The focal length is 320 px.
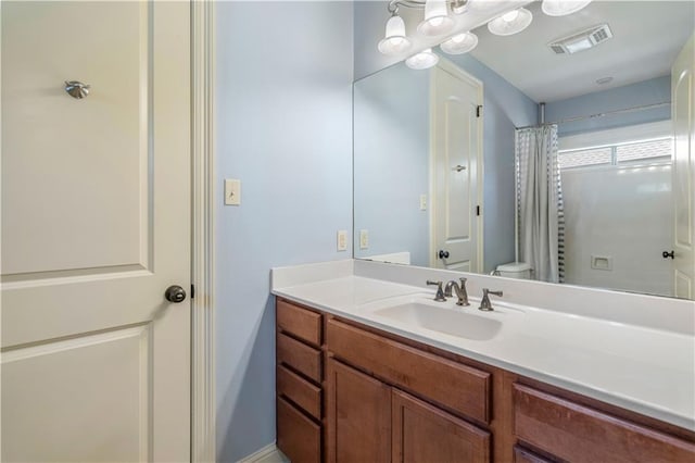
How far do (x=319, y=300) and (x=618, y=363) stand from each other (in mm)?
933

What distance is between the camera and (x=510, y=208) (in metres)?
1.38

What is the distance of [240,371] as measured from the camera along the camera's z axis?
144 cm

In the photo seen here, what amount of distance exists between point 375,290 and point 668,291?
1.01 meters

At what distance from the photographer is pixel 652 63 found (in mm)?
1027

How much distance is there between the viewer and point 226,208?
1.38m

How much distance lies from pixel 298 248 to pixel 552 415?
1.21 metres

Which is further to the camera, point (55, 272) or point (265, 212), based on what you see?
point (265, 212)

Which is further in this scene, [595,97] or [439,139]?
[439,139]

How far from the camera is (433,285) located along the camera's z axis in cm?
147

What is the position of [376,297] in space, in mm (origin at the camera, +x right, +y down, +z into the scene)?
(126, 287, 1416)

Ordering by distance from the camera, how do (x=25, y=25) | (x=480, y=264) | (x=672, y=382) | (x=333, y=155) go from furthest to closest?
(x=333, y=155) → (x=480, y=264) → (x=25, y=25) → (x=672, y=382)

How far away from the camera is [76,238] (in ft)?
3.53

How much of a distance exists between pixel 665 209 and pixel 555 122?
0.45 metres

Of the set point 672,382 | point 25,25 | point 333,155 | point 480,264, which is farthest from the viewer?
point 333,155

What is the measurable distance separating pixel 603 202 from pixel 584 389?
31.0 inches

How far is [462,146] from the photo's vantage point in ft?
5.05

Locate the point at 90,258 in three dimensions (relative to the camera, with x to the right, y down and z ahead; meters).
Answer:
(-0.87, 0.09, 1.10)

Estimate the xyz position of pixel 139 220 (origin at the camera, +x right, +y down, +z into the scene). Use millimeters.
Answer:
(-762, -42, 1188)

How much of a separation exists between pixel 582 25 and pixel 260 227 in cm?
147

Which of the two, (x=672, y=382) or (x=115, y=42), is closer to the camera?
(x=672, y=382)

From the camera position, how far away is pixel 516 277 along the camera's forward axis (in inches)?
51.1

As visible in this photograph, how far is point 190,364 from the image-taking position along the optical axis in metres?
1.31
